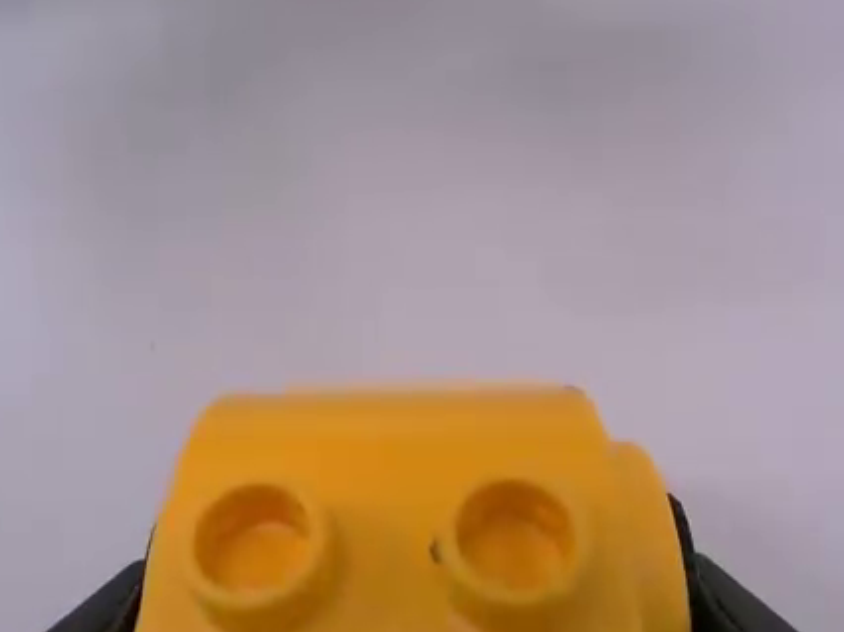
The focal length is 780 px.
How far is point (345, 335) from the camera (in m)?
0.145
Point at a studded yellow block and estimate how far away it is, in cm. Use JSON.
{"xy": [419, 587], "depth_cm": 6.8}
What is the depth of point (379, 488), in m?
0.074
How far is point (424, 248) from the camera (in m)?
0.159
